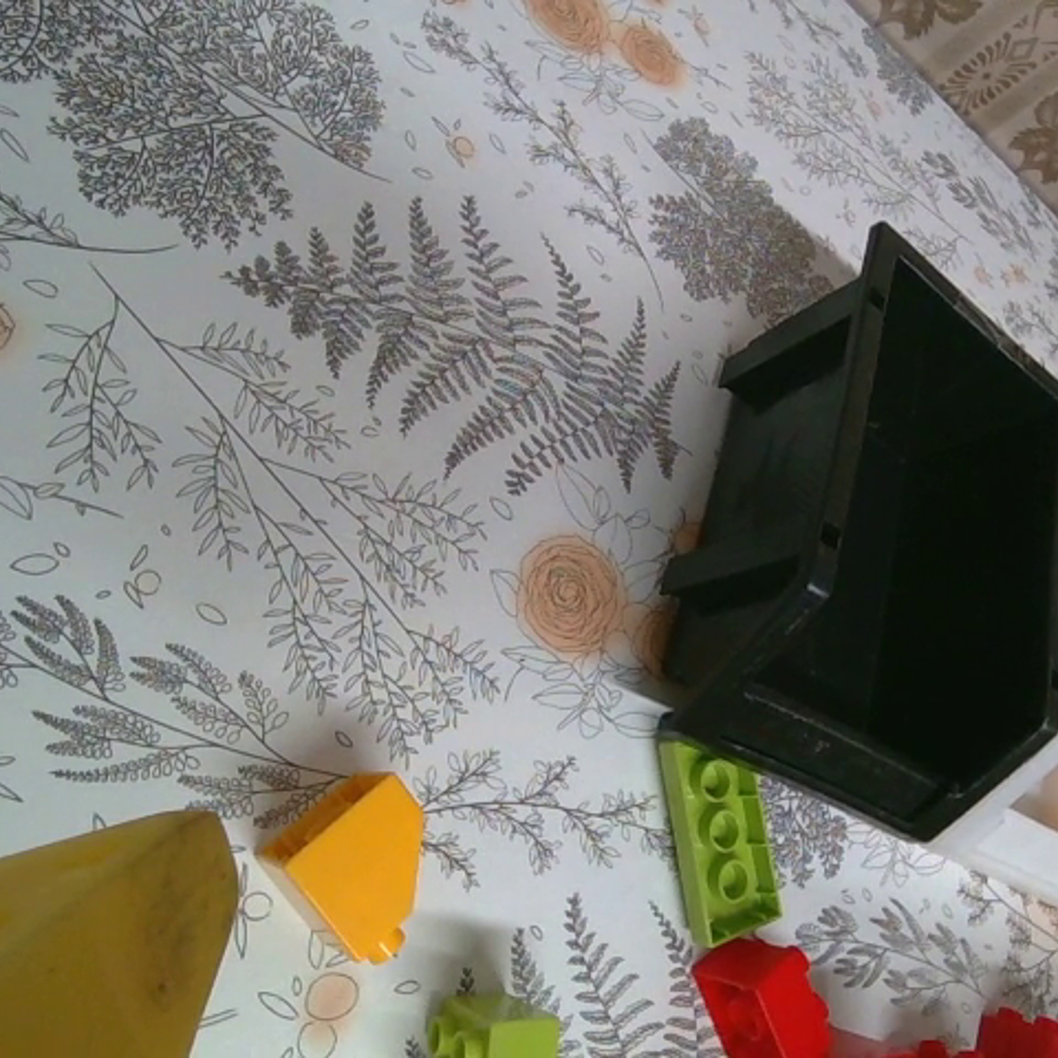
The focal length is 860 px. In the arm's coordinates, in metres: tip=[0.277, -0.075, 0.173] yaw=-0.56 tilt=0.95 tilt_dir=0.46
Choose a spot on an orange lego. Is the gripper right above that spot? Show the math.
Orange lego: at (342, 860)
Spot straight below the gripper: (322, 827)
Offset right in the picture ≈ 0.005 m
Offset up in the picture ≈ -0.008 m
Picture right, in the arm's axes = (cos(yaw), sin(yaw)) = (cos(-0.56), sin(-0.56)) = (0.847, -0.531)
Picture up, in the arm's axes = (-sin(yaw), cos(yaw)) = (0.531, 0.847)
Move = offset right · picture right + offset up · picture up = 0.005 · (0.847, -0.531) + (-0.008) · (0.531, 0.847) = (0.000, -0.009) m
Target = tip + move = (0.277, -0.075) + (0.000, -0.009) = (0.277, -0.084) m
Length of the move = √(0.000² + (-0.009)²) = 0.009 m
Lined up (within 0.02 m)? 0.009 < 0.02, so yes
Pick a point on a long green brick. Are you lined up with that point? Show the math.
Long green brick: at (710, 792)
Spot straight below the gripper: (322, 827)
Offset right in the picture ≈ 0.132 m
Offset up in the picture ≈ 0.008 m
Picture right, in the arm's axes = (cos(yaw), sin(yaw)) = (cos(-0.56), sin(-0.56)) = (0.847, -0.531)
Picture up, in the arm's axes = (-sin(yaw), cos(yaw)) = (0.531, 0.847)
Move = offset right · picture right + offset up · picture up = 0.132 · (0.847, -0.531) + 0.008 · (0.531, 0.847) = (0.116, -0.063) m
Target = tip + move = (0.277, -0.075) + (0.116, -0.063) = (0.393, -0.138) m
Length of the move = √(0.116² + (-0.063)²) = 0.132 m
Lined up (within 0.02 m)? 0.132 ≥ 0.02, so no
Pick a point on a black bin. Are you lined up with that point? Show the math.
Black bin: at (867, 640)
Spot straight below the gripper: (322, 827)
Offset right in the picture ≈ 0.218 m
Offset up in the picture ≈ 0.068 m
Picture right, in the arm's axes = (cos(yaw), sin(yaw)) = (cos(-0.56), sin(-0.56)) = (0.847, -0.531)
Picture up, in the arm's axes = (-sin(yaw), cos(yaw)) = (0.531, 0.847)
Move = offset right · picture right + offset up · picture up = 0.218 · (0.847, -0.531) + 0.068 · (0.531, 0.847) = (0.221, -0.058) m
Target = tip + move = (0.277, -0.075) + (0.221, -0.058) = (0.498, -0.133) m
Length of the move = √(0.221² + (-0.058)²) = 0.228 m
Lined up (within 0.02 m)? 0.228 ≥ 0.02, so no
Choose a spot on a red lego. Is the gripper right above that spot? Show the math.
Red lego: at (763, 1008)
Spot straight below the gripper: (322, 827)
Offset right in the picture ≈ 0.131 m
Offset up in the picture ≈ -0.053 m
Picture right, in the arm's axes = (cos(yaw), sin(yaw)) = (cos(-0.56), sin(-0.56)) = (0.847, -0.531)
Picture up, in the arm's axes = (-sin(yaw), cos(yaw)) = (0.531, 0.847)
Move = offset right · picture right + offset up · picture up = 0.131 · (0.847, -0.531) + (-0.053) · (0.531, 0.847) = (0.083, -0.114) m
Target = tip + move = (0.277, -0.075) + (0.083, -0.114) = (0.360, -0.189) m
Length of the move = √(0.083² + (-0.114)²) = 0.141 m
Lined up (within 0.02 m)? 0.141 ≥ 0.02, so no
